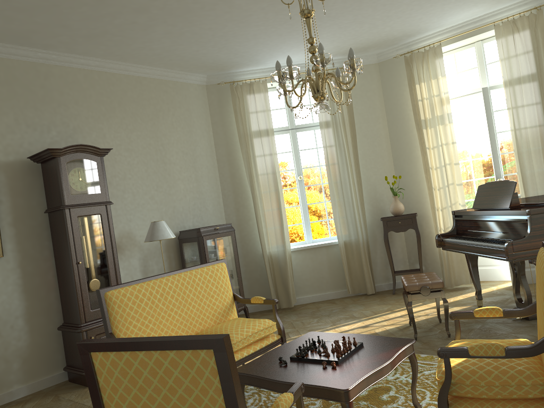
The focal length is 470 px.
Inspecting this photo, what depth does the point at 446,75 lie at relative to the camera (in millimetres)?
6967

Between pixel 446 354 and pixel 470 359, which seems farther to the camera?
pixel 470 359

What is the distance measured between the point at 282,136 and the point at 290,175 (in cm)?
64

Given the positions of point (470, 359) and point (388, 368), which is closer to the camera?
point (470, 359)

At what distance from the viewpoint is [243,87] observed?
6999mm

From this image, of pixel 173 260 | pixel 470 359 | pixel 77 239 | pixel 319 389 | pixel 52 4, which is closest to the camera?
pixel 470 359

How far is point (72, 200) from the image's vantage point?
4.85 m

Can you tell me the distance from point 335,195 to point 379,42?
7.42 feet

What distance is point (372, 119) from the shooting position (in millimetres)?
7286

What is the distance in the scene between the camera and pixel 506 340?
2648mm

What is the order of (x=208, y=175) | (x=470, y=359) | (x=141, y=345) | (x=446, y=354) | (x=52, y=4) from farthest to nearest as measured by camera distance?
(x=208, y=175)
(x=52, y=4)
(x=470, y=359)
(x=446, y=354)
(x=141, y=345)

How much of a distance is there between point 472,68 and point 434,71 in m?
0.61

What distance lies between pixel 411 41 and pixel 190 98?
3311 mm

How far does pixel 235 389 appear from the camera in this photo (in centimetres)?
162

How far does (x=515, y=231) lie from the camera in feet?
14.3

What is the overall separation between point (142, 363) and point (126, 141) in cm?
465

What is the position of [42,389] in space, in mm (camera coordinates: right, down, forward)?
(-2368, 1913, 4855)

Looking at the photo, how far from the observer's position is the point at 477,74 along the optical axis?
6683mm

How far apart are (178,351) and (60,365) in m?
4.05

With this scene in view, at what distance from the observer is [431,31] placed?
651 cm

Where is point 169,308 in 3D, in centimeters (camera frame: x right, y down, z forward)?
(-84, 86, 386)

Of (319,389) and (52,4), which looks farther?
(52,4)

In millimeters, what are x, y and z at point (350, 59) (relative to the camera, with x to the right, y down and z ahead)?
(528, -972, 3176)
